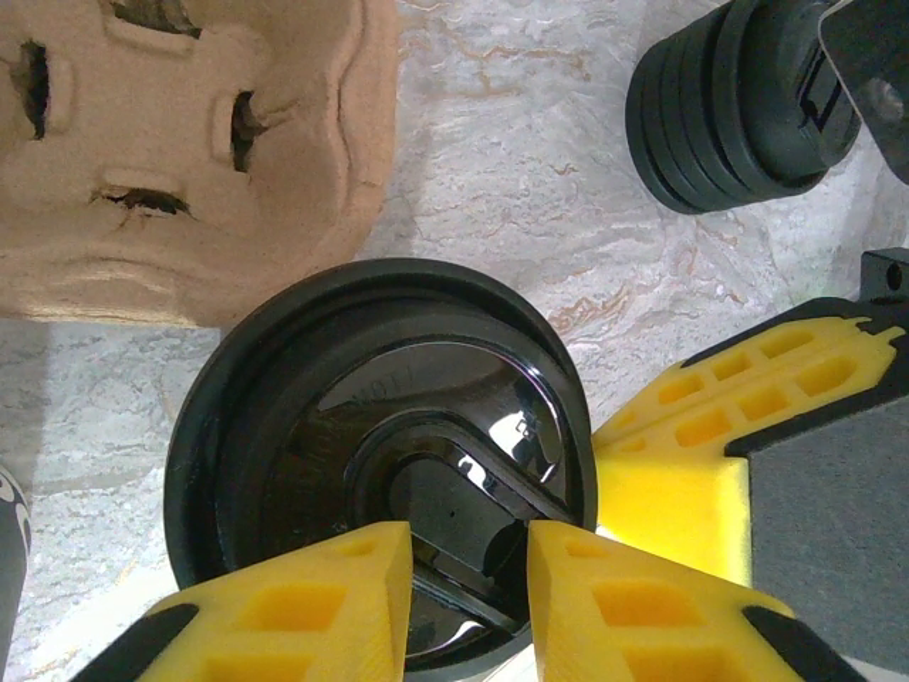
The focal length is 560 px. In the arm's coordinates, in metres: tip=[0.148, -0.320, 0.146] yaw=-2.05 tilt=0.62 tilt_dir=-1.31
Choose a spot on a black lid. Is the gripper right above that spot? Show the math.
Black lid: at (377, 426)
Where the gripper would land: (447, 534)
Offset right in the image ≈ -0.013 m
Offset up in the image ≈ 0.020 m
Image right, in the arm's axes = (cos(yaw), sin(yaw)) = (cos(-2.05), sin(-2.05)) = (-0.461, -0.887)
Image up, in the arm's axes = (-sin(yaw), cos(yaw)) = (0.887, -0.461)
Move = offset right × image right + offset up × image up = -0.013 × (-0.461, -0.887) + 0.020 × (0.887, -0.461) = (0.024, 0.002) m
Goal = tip + move = (0.148, -0.320) + (0.024, 0.002) = (0.172, -0.318) m
Length of the move = √(0.024² + 0.002²) = 0.024 m
Lined up (within 0.02 m)? 0.024 ≥ 0.02, so no
